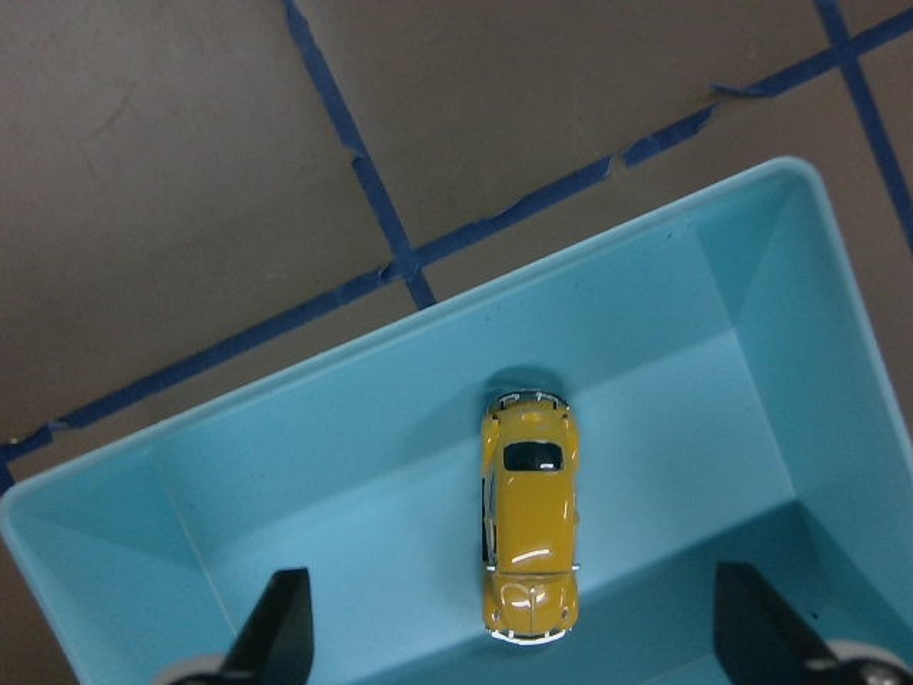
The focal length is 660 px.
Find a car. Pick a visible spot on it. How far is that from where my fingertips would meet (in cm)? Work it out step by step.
Where the fingertips would meet: at (509, 586), depth ≈ 16.0 cm
Car: at (531, 460), depth ≈ 30.6 cm
Ahead = object depth − fingertip depth = 30.6 − 16.0 = 14.6 cm
Right of the fingertips ≈ 2.0 cm
Down from the fingertips ≈ -0.3 cm
Distance = √(ahead² + right² + down²) = √(14.6² + 2.0² + (-0.3)²) = 14.7 cm
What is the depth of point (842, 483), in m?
0.294
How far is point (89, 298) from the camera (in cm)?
33.7
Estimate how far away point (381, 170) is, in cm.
33.0
